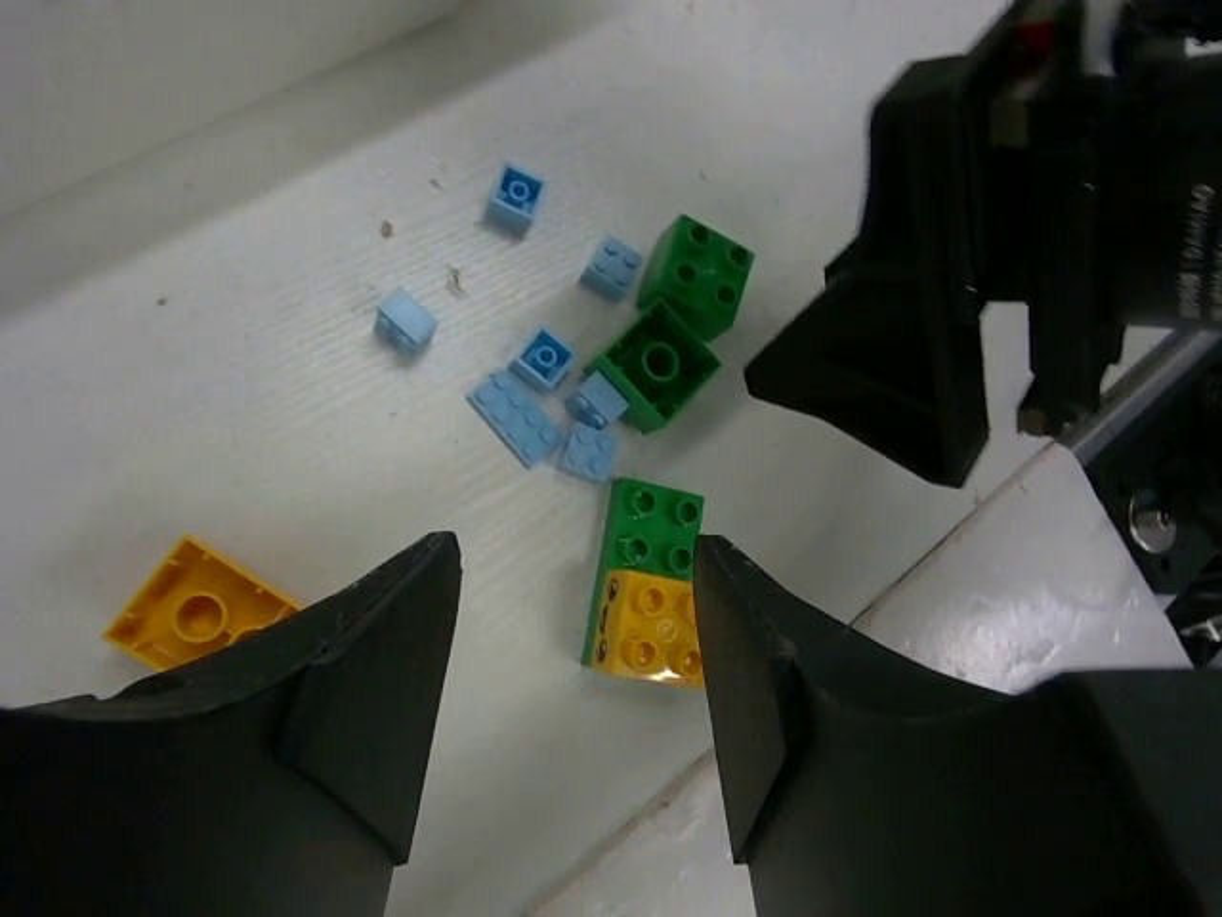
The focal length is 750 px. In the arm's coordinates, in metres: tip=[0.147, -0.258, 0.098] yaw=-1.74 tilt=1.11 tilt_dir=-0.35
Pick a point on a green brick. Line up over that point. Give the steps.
Green brick: at (652, 530)
Spot straight below the gripper: (498, 575)
Gap right in the picture ≈ 0.049 m
Gap up in the picture ≈ 0.015 m
Picture right, in the arm's axes = (cos(yaw), sin(yaw)) = (cos(-1.74), sin(-1.74)) = (-0.168, -0.986)
Picture up, in the arm's axes = (-sin(yaw), cos(yaw)) = (0.986, -0.168)
Move = gap right × picture right + gap up × picture up = 0.049 × (-0.168, -0.986) + 0.015 × (0.986, -0.168) = (0.007, -0.051) m
Target = tip + move = (0.147, -0.258) + (0.007, -0.051) = (0.154, -0.309) m
Length of the move = √(0.007² + (-0.051)²) = 0.051 m
Lined up to begin with (within 0.02 m)? 0.051 ≥ 0.02, so no
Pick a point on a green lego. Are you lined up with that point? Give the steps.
Green lego: at (697, 268)
Spot straight below the gripper: (498, 575)
Gap right in the picture ≈ 0.061 m
Gap up in the picture ≈ 0.104 m
Picture right, in the arm's axes = (cos(yaw), sin(yaw)) = (cos(-1.74), sin(-1.74)) = (-0.168, -0.986)
Picture up, in the arm's axes = (-sin(yaw), cos(yaw)) = (0.986, -0.168)
Move = gap right × picture right + gap up × picture up = 0.061 × (-0.168, -0.986) + 0.104 × (0.986, -0.168) = (0.092, -0.078) m
Target = tip + move = (0.147, -0.258) + (0.092, -0.078) = (0.239, -0.336) m
Length of the move = √(0.092² + (-0.078)²) = 0.121 m
Lined up (within 0.02 m)? 0.121 ≥ 0.02, so no
